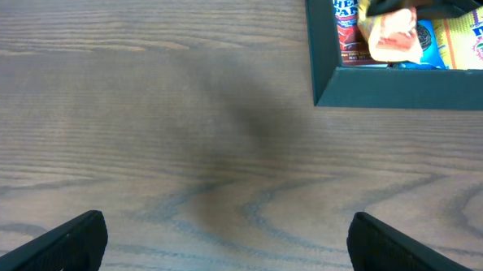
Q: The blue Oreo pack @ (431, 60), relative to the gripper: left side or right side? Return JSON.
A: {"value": "right"}
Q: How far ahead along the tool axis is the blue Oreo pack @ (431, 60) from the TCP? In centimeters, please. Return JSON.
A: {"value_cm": 19.3}
